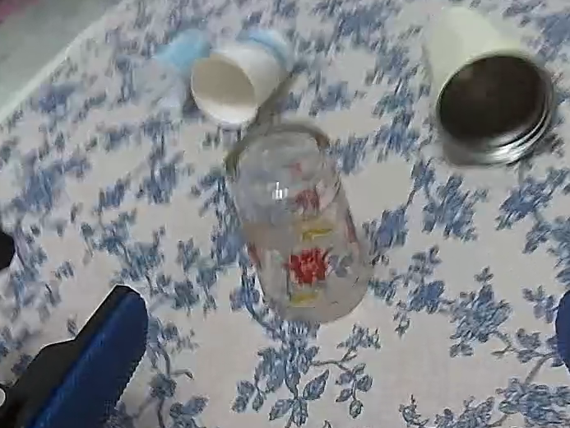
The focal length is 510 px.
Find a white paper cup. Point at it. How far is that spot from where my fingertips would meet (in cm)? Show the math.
Where the fingertips would meet: at (356, 291), depth ≈ 12.9 cm
White paper cup: at (238, 77), depth ≈ 41.9 cm
Forward = object depth - fingertip depth = 41.9 - 12.9 = 29.0 cm
Right of the fingertips ≈ -9.7 cm
Down from the fingertips ≈ -9.9 cm
Total distance = √(forward² + right² + down²) = √(29.0² + (-9.7)² + (-9.9)²) = 32.1 cm
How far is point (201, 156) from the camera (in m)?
0.415
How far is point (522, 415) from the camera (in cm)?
22.2
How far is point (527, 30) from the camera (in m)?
0.516
